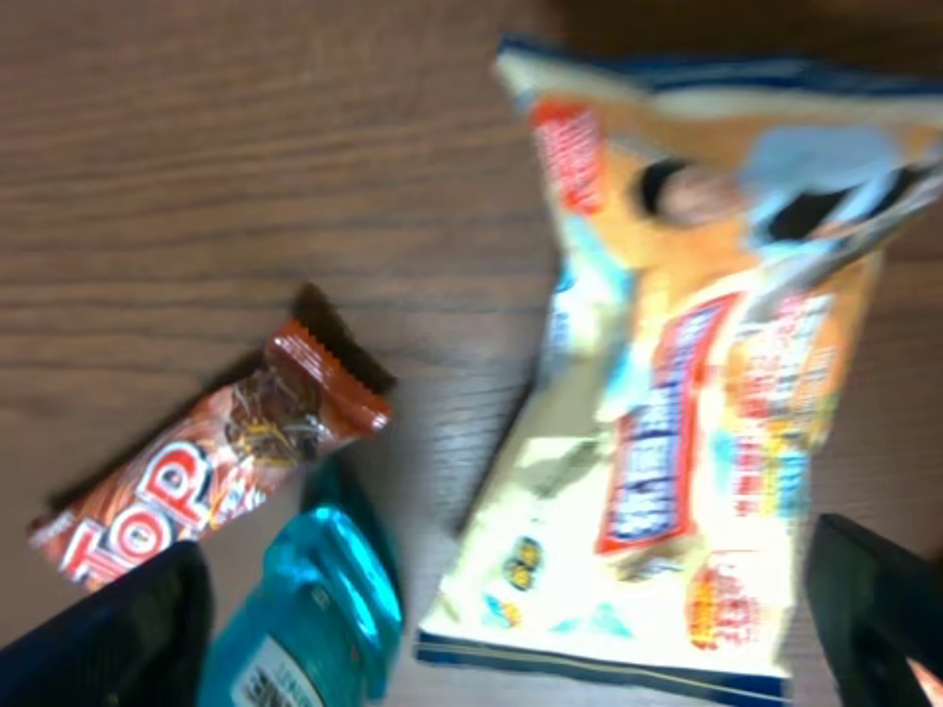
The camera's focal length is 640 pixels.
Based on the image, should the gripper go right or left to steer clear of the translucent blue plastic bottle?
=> right
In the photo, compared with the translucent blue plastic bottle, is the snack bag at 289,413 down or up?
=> up
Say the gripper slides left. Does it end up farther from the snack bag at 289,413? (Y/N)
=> N
